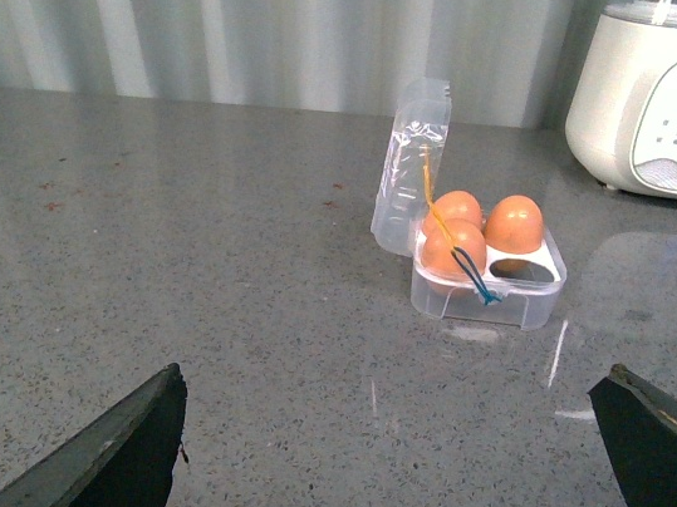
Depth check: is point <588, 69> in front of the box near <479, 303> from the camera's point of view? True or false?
False
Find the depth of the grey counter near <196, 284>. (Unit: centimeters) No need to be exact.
The grey counter near <196, 284> sits about 36 centimeters away.
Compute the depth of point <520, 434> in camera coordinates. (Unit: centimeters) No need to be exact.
Depth: 25 centimeters.
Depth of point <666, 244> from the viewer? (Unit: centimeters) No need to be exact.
It's roughly 45 centimeters from the lens.
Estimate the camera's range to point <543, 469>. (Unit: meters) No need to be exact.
0.23 meters.
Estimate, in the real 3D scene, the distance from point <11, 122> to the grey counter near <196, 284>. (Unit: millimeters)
It comes to 496 millimeters.
